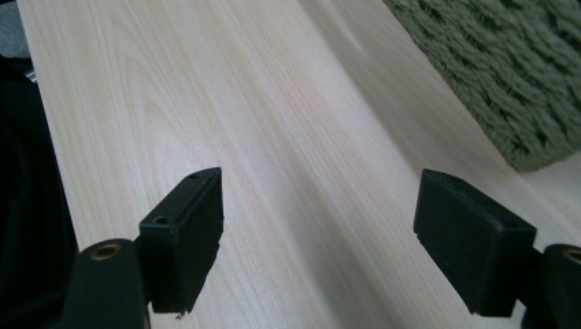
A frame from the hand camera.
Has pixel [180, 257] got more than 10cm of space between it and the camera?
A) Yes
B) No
B) No
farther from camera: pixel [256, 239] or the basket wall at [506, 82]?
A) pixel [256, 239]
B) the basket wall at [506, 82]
A) pixel [256, 239]
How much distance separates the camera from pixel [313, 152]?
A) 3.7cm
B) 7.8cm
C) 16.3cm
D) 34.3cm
C) 16.3cm
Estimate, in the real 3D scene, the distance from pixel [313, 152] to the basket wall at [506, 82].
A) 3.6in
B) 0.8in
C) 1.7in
A) 3.6in
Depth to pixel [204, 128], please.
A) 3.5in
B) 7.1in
B) 7.1in
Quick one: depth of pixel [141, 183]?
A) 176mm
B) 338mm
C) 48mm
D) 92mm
A) 176mm
